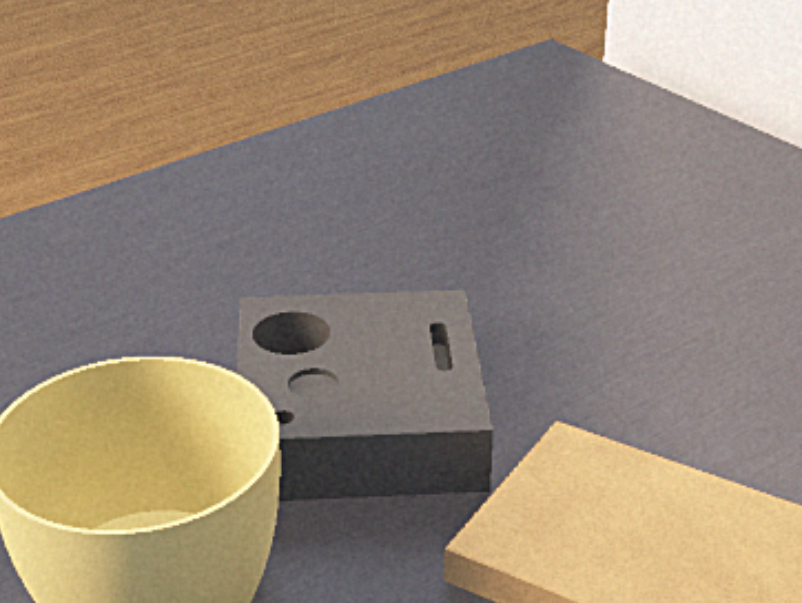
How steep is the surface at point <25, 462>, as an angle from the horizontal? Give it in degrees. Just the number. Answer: 85
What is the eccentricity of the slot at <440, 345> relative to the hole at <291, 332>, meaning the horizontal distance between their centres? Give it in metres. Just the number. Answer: 0.078
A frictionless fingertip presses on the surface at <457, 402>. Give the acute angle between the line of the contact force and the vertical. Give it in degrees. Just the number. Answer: 0
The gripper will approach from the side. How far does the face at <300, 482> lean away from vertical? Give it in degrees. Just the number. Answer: 0
